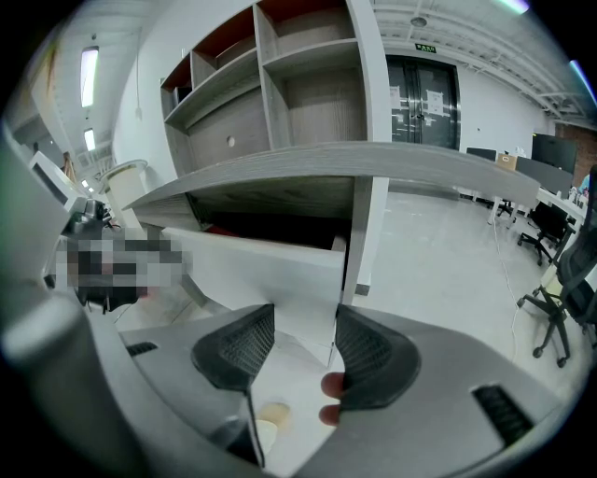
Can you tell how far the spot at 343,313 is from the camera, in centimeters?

Estimated at 9.0 cm.

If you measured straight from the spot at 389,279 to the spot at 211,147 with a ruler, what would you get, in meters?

About 1.225 m.

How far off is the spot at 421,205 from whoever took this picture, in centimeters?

161.8 cm, roughly.

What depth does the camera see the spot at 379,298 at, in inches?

It's roughly 27.0 in from the lens.

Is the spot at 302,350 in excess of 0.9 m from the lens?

no

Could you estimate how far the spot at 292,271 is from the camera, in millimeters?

Maybe 91 mm.

